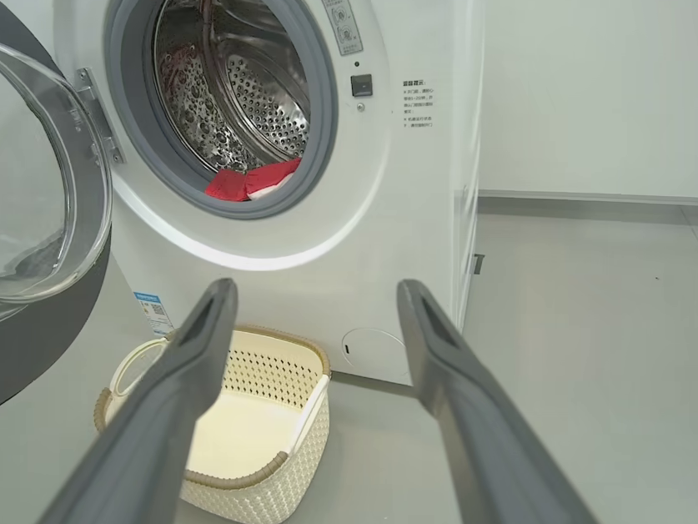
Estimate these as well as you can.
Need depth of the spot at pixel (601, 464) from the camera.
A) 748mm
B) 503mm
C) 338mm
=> B) 503mm
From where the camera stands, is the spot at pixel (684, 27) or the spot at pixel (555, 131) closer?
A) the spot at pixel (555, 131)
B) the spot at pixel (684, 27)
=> B) the spot at pixel (684, 27)
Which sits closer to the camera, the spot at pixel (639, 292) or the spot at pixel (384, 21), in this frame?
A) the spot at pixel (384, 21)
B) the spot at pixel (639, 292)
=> A) the spot at pixel (384, 21)
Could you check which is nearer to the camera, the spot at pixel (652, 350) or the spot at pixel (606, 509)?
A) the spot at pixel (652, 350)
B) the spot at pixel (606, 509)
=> B) the spot at pixel (606, 509)
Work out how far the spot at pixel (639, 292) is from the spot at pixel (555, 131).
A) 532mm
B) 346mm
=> B) 346mm
